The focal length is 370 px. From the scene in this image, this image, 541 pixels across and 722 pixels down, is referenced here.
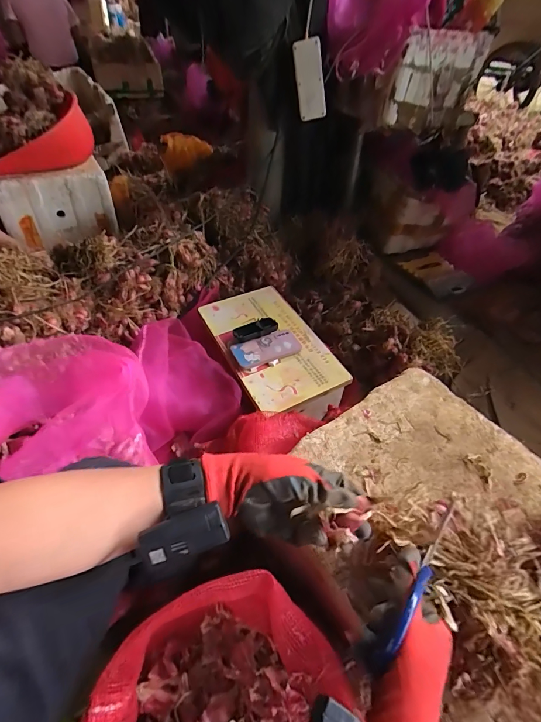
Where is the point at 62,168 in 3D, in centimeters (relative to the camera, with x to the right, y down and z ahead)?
(-74.8, -69.1, 132.3)

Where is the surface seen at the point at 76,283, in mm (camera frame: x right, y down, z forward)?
(-529, -211, 1001)

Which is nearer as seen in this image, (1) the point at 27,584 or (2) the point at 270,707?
(1) the point at 27,584

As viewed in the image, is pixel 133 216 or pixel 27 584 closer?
pixel 27 584

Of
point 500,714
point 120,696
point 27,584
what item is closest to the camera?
point 27,584

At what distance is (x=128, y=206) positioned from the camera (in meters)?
1.630

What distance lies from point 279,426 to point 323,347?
0.940ft

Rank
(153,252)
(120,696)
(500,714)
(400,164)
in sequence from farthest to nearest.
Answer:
1. (400,164)
2. (153,252)
3. (500,714)
4. (120,696)

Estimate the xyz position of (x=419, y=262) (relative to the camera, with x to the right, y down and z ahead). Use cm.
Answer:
(64.7, -42.8, 159.3)

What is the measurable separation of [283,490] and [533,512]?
1.411ft

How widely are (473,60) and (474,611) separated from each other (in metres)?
1.511

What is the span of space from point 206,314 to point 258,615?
702mm

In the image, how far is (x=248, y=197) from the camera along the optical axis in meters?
1.389

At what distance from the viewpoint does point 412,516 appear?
0.416 meters

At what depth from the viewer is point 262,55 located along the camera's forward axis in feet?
3.338

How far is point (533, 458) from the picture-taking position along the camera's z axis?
1.972 feet

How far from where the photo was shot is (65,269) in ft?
3.312

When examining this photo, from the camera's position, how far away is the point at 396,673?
290mm

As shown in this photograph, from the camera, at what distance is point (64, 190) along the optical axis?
134.6 cm

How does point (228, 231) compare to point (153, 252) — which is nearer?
point (153, 252)

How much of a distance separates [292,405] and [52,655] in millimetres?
559

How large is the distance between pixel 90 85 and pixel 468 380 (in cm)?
193.1

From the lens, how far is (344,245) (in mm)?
1278
